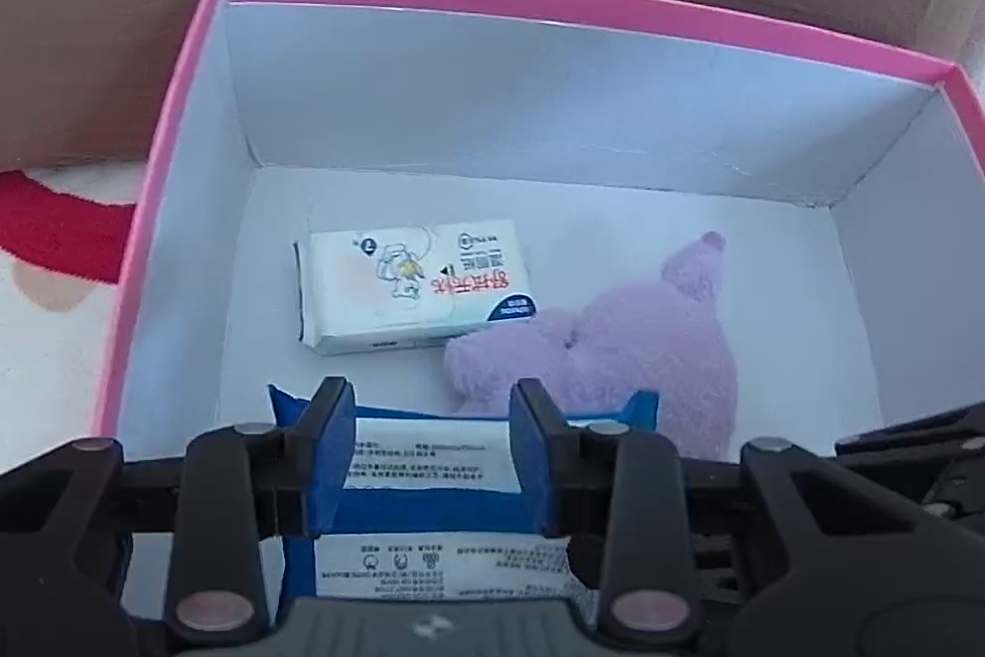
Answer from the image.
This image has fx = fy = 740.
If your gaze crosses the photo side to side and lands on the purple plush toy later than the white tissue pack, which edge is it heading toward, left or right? Right
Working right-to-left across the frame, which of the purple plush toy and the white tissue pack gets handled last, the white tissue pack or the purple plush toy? The white tissue pack
